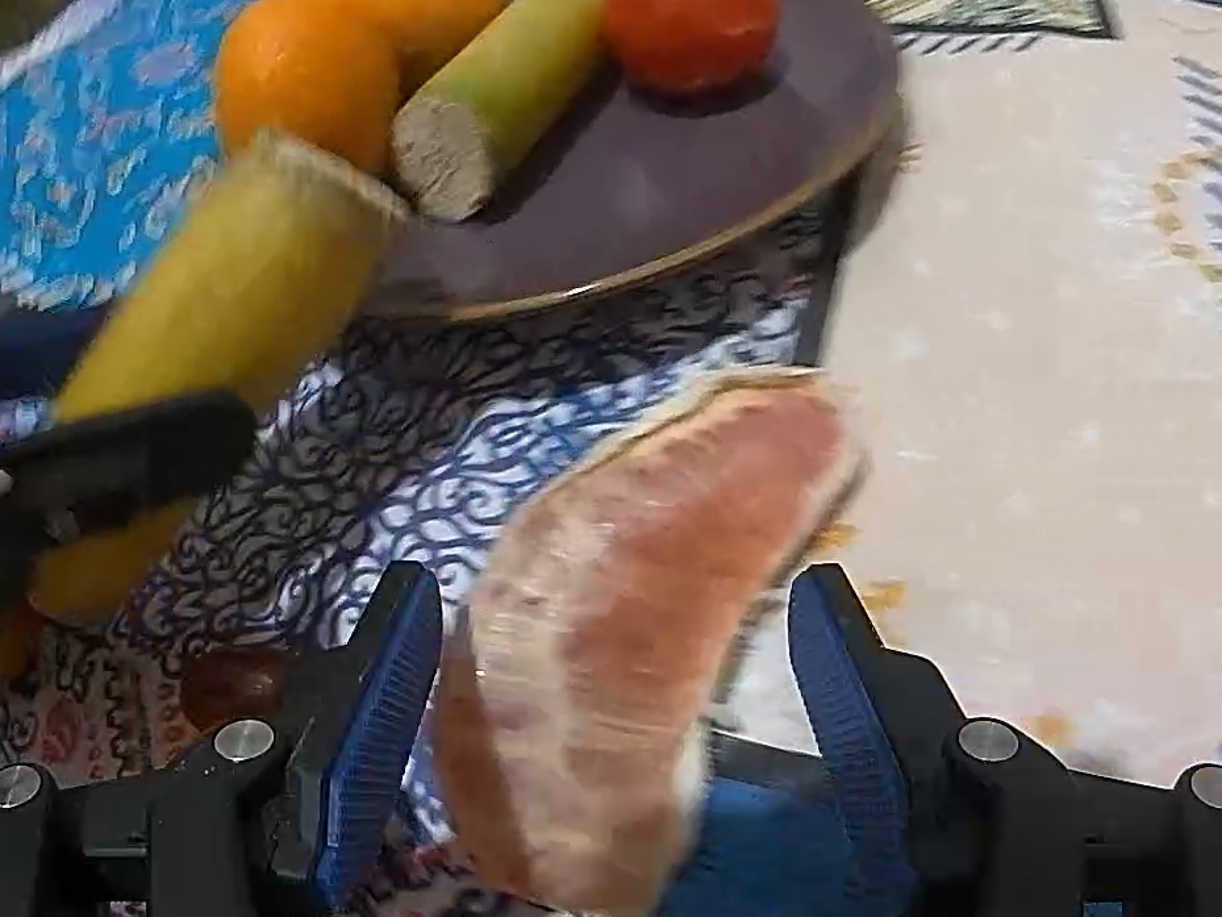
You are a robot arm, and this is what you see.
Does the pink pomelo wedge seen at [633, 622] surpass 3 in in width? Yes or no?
No.
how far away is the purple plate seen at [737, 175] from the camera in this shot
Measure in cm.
19.1 cm.
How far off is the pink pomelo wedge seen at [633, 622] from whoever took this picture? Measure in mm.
125 mm.
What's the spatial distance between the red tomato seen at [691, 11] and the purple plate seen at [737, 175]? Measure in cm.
4.6 cm.
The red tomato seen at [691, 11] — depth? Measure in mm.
192 mm.
